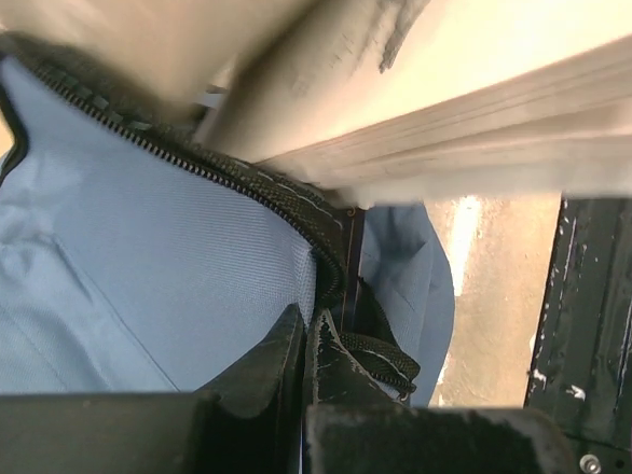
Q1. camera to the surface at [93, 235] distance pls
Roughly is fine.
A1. 23 centimeters

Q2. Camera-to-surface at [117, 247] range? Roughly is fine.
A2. 22 centimeters

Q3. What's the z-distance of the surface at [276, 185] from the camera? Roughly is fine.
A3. 12 centimeters

